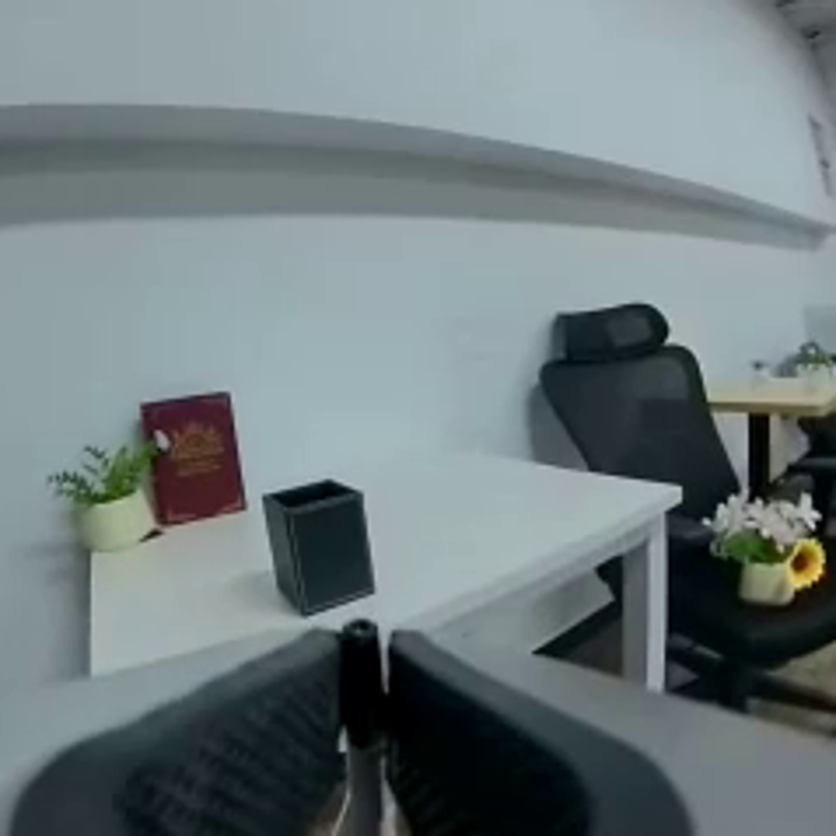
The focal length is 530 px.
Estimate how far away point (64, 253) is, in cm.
86.8
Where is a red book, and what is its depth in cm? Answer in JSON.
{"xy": [194, 456], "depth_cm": 91.2}
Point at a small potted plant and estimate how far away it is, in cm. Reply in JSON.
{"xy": [110, 498], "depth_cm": 81.2}
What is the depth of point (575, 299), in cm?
154.4
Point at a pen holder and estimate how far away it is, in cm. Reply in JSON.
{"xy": [320, 547], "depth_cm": 52.4}
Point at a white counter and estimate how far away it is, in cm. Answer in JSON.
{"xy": [487, 505], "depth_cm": 80.8}
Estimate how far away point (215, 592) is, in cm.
60.3
